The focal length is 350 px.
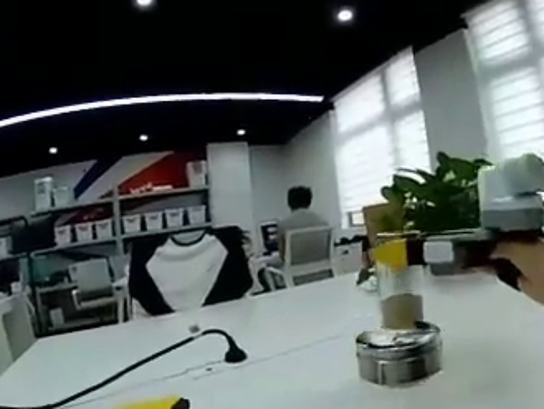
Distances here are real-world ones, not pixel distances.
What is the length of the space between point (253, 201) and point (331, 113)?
182.6 cm

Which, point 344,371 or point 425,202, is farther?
point 425,202

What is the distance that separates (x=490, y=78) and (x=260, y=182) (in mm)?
3894

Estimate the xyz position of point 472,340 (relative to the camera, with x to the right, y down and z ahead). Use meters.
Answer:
(0.284, 0.197, 0.415)

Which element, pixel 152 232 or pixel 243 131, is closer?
pixel 152 232

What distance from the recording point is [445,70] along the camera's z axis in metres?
2.617

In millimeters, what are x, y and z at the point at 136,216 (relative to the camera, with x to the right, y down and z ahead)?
(-1982, 110, 4765)

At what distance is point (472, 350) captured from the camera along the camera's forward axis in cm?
38.0

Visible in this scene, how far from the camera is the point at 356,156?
4.055m

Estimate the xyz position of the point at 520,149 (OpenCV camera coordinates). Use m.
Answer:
(1.741, -0.457, 2.024)

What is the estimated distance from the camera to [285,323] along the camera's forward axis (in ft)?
2.387

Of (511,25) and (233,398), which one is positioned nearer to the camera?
(233,398)

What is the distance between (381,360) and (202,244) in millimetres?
1145

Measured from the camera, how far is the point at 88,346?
73.7 centimetres

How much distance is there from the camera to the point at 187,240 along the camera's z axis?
1.286 meters

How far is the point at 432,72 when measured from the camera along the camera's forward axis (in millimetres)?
2763

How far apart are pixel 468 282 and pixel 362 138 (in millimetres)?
3325

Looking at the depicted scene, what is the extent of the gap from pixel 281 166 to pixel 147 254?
15.357ft

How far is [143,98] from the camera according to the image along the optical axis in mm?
3499

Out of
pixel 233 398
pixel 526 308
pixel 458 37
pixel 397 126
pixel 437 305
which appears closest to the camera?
pixel 233 398

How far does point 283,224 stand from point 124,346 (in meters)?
2.123

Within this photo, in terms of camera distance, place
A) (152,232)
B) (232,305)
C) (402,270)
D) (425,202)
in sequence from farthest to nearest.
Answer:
(152,232) > (232,305) > (425,202) > (402,270)

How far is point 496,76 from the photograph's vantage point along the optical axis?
7.077 feet
